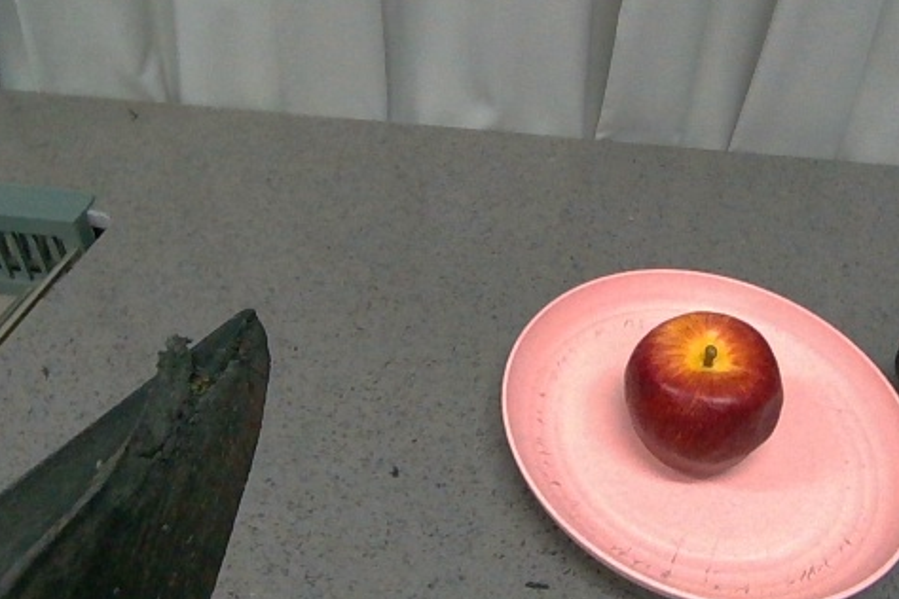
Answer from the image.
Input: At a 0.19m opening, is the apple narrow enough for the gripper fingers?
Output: yes
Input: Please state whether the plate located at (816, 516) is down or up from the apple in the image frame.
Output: down
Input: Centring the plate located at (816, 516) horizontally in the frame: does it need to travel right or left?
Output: left
